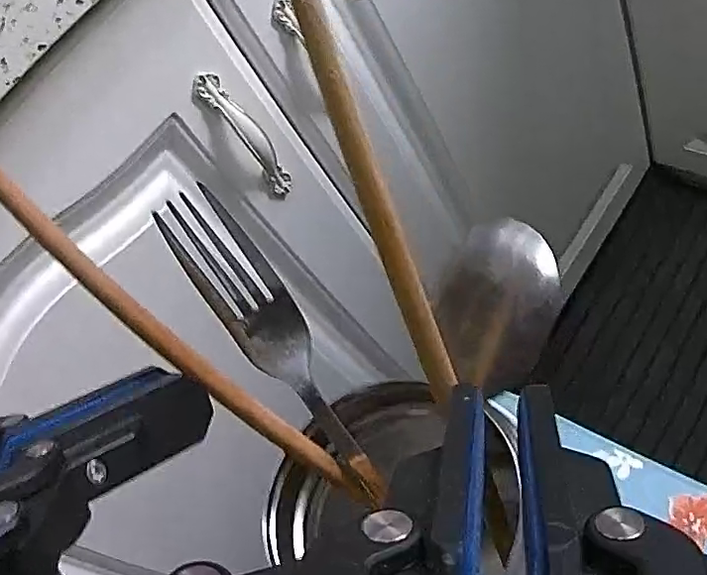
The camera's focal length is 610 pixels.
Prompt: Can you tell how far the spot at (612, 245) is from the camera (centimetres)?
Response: 81.9 centimetres.

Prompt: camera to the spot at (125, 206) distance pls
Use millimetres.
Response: 349 millimetres.

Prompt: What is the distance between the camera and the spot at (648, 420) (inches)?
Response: 26.5 inches.

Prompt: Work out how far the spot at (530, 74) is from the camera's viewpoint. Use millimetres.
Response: 557 millimetres.

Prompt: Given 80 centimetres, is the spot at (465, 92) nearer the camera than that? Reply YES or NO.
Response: YES.

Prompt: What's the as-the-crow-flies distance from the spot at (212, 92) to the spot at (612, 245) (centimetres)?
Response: 65.8 centimetres.

